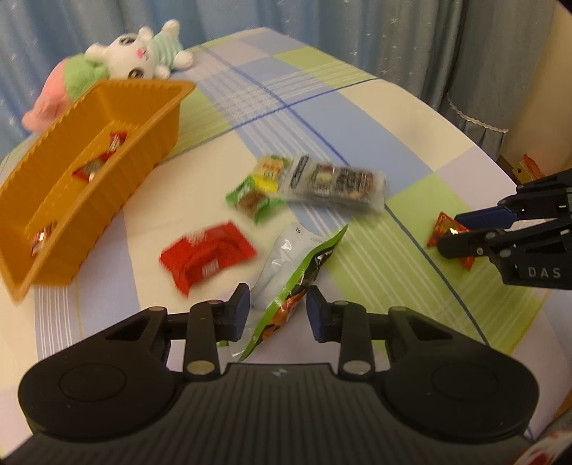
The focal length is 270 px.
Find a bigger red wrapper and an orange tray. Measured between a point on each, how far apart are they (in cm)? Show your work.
Bigger red wrapper: pixel (199, 255), depth ~ 17.9 cm
Orange tray: pixel (74, 205), depth ~ 16.7 cm
Gap across the image ~ 11.5 cm
Depth gap = 17.9 - 16.7 = 1.2 cm
Distance = sqrt(gap across the image**2 + depth gap**2) = sqrt(11.5**2 + 1.2**2) = 11.6 cm
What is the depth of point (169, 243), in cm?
21.8
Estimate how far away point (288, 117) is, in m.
0.295
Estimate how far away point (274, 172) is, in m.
0.235
